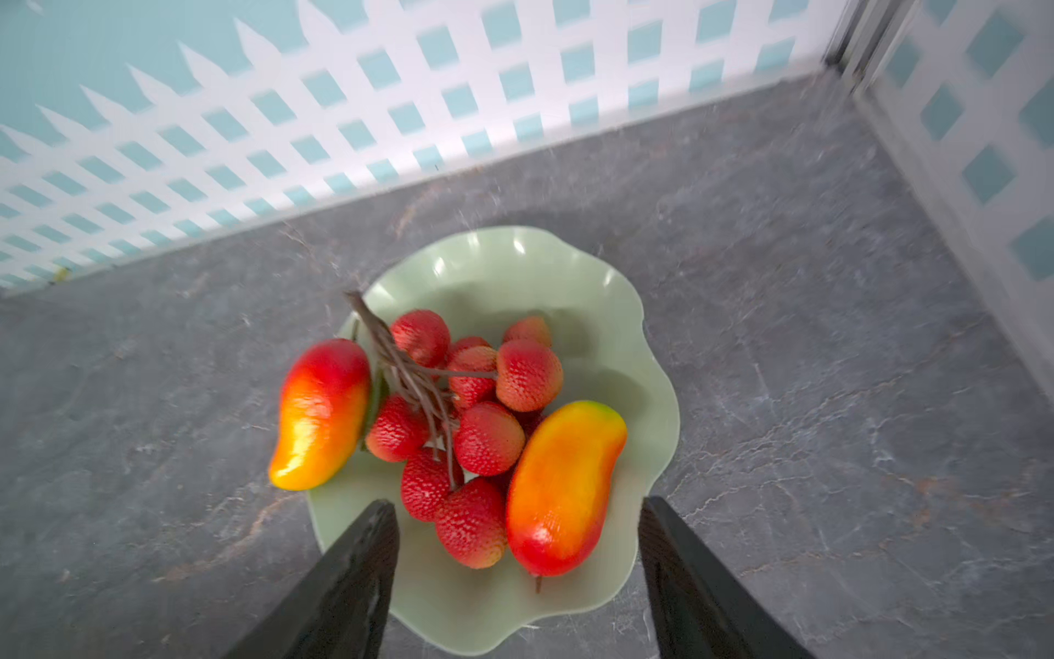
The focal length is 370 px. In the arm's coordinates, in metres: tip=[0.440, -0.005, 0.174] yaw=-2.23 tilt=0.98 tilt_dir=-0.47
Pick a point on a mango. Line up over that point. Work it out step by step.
Mango: pixel (561, 479)
Where the gripper would land: (563, 524)
Offset right in the picture ~ 0.000 m
Offset up in the picture ~ 0.018 m
Picture right, in the arm's axes = (cos(yaw), sin(yaw)) = (cos(-2.23), sin(-2.23)) = (-0.612, -0.790)
Picture up, in the arm's axes = (-sin(yaw), cos(yaw)) = (0.790, -0.612)
Move = offset right * picture right + offset up * picture up = 0.000 * (-0.612, -0.790) + 0.018 * (0.790, -0.612) = (0.014, -0.011) m
Target = tip + move = (0.440, -0.005) + (0.014, -0.011) = (0.454, -0.016) m
Distance to move = sqrt(0.014**2 + (-0.011)**2) = 0.018 m
Lined up before moving (within 0.02 m)? 0.018 < 0.02, so yes
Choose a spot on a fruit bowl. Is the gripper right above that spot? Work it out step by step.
Fruit bowl: pixel (503, 273)
Where the gripper would land: (563, 524)
Offset right in the picture ~ -0.040 m
Offset up in the picture ~ 0.155 m
Picture right, in the arm's axes = (cos(yaw), sin(yaw)) = (cos(-2.23), sin(-2.23)) = (-0.612, -0.790)
Picture up, in the arm's axes = (-sin(yaw), cos(yaw)) = (0.790, -0.612)
Move = offset right * picture right + offset up * picture up = -0.040 * (-0.612, -0.790) + 0.155 * (0.790, -0.612) = (0.147, -0.063) m
Target = tip + move = (0.440, -0.005) + (0.147, -0.063) = (0.587, -0.068) m
Distance to move = sqrt(0.147**2 + (-0.063)**2) = 0.160 m
Lined up (within 0.02 m)? 0.160 >= 0.02, so no
